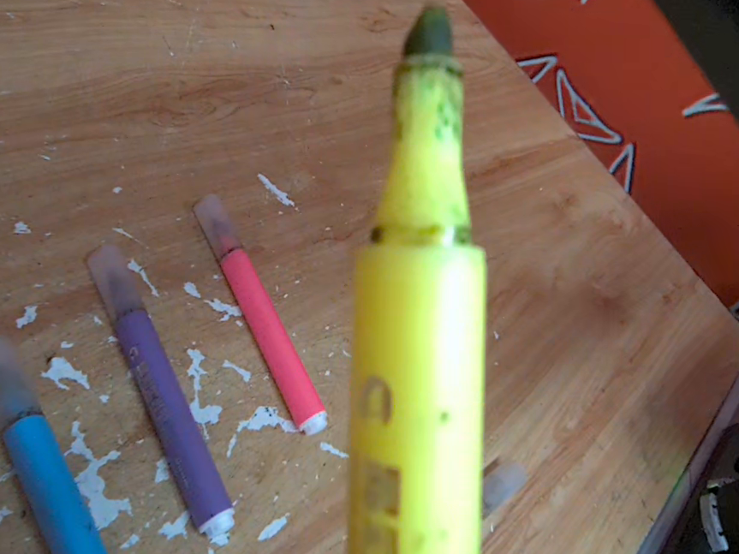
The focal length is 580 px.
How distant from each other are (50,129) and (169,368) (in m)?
0.147

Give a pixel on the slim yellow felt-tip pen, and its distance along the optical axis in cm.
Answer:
[416, 402], 5.7 cm

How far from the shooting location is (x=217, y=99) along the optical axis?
0.383m

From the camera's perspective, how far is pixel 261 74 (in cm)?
41.7

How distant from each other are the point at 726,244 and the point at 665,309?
0.606 ft

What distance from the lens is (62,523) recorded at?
21.1 centimetres

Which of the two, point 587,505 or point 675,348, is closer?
point 587,505

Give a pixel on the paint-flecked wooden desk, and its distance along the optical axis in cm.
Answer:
(1,12), 34.1 cm

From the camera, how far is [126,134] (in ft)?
1.097

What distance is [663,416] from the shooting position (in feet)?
1.358

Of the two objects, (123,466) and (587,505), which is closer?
(123,466)

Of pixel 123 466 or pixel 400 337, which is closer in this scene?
pixel 400 337

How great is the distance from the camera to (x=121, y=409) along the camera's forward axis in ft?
0.830

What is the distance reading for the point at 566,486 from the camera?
13.35 inches

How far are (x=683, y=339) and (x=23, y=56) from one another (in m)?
0.513

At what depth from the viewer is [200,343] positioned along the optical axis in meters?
0.285

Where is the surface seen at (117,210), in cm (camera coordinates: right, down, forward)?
(-13.0, -3.2, 30.5)

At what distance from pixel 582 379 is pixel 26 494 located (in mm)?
330

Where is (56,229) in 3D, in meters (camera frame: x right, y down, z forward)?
(-0.150, -0.021, 0.284)
